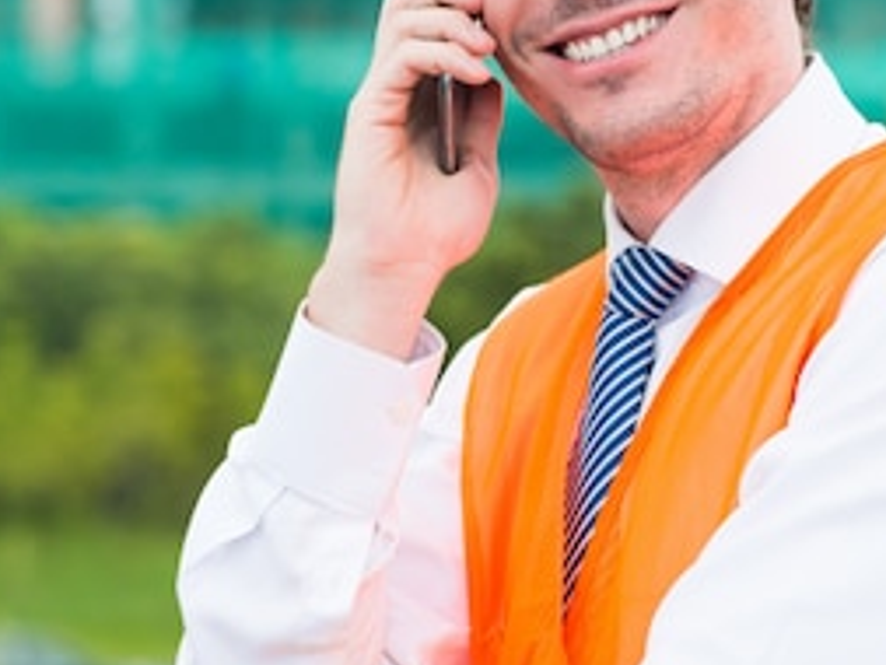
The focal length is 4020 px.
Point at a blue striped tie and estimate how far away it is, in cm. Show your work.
Pixel: (618, 386)
Edge pixels: (565, 596), (653, 250)
Size in pixels = sqrt((653 - 565)^2 + (596 - 250)^2) = 357 px
Real size ≈ 23.2 cm
Distance = focal length * real size / size in pixels = 4020 * 23.2 / 357 = 261.2 cm
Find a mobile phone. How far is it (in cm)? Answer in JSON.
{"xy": [446, 110], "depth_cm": 270.4}
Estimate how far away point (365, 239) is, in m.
2.643
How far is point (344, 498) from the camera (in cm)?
259.4
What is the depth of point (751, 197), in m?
2.554
